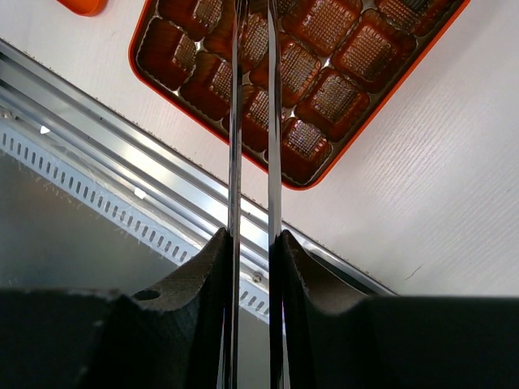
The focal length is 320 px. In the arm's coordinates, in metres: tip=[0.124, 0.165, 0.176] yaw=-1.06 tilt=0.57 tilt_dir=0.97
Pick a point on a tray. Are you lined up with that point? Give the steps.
Tray: pixel (350, 52)
Where the gripper would land: (302, 160)
Offset right in the picture: about 0.031 m
Offset up in the picture: about 0.086 m
Picture right, in the arm's axes = (cos(yaw), sin(yaw)) = (cos(-1.06), sin(-1.06)) = (0.489, -0.872)
Picture up, in the arm's axes = (-sin(yaw), cos(yaw)) = (0.872, 0.489)
Move = offset right * picture right + offset up * picture up = 0.031 * (0.489, -0.872) + 0.086 * (0.872, 0.489) = (0.090, 0.015) m
Goal = tip + move = (0.124, 0.165) + (0.090, 0.015) = (0.214, 0.180) m
Distance to move = sqrt(0.090^2 + 0.015^2) = 0.091 m
Lined up (within 0.02 m)? 0.091 >= 0.02, so no
